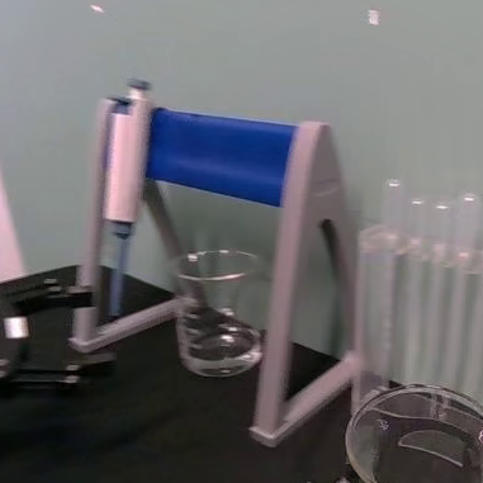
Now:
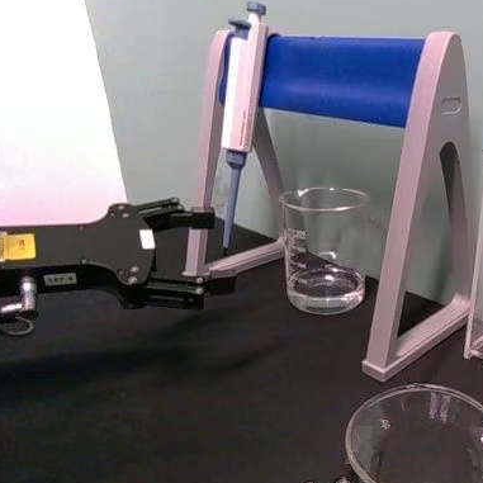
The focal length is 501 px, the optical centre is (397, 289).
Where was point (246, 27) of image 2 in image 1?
[126, 103]
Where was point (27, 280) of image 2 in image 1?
out of view
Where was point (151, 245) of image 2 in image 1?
[19, 333]
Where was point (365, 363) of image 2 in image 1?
[253, 430]
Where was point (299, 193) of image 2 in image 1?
[193, 257]
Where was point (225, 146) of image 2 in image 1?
[109, 217]
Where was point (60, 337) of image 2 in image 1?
out of view
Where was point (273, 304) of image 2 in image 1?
[164, 370]
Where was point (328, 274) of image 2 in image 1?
[225, 334]
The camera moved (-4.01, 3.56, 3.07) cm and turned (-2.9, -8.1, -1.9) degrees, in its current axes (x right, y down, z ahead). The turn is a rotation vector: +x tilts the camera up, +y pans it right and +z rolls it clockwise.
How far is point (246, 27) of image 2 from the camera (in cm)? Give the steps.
Same point in image 1: (126, 103)
Lens distortion: small
Without the rotation = (126, 103) rotated by (2.9, 8.1, 1.9) degrees = (214, 79)
Shift in y = 79 - 27 = 52 px
Pixels from centre = 79 - 289 = -210 px
Depth = (focal length × move down - pixels from centre × move ahead) / shift = (501 × 3.56 - (-210) × 3.07) / 52 = (1783.56 - (-644.7)) / 52 = 2428.26 / 52 = 46.7 cm
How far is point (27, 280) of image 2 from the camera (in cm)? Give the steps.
Same point in image 1: out of view, so can't triangulate
Depth ≈ 31.2 cm
